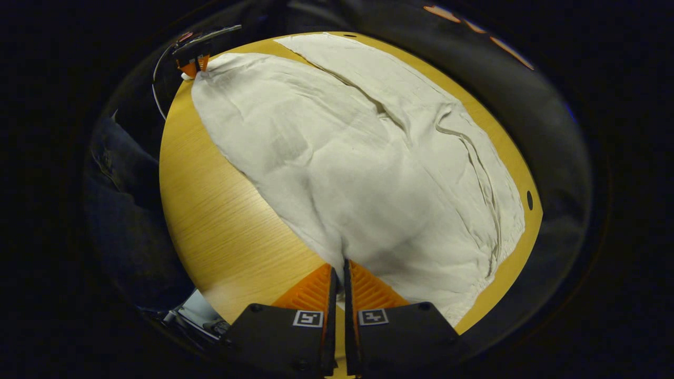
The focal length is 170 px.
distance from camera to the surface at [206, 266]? ~13.9 centimetres
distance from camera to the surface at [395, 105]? ~19.8 centimetres
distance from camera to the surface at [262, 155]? ~16.4 centimetres
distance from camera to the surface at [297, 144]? ~17.3 centimetres
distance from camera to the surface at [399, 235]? ~15.7 centimetres
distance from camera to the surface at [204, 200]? ~15.7 centimetres
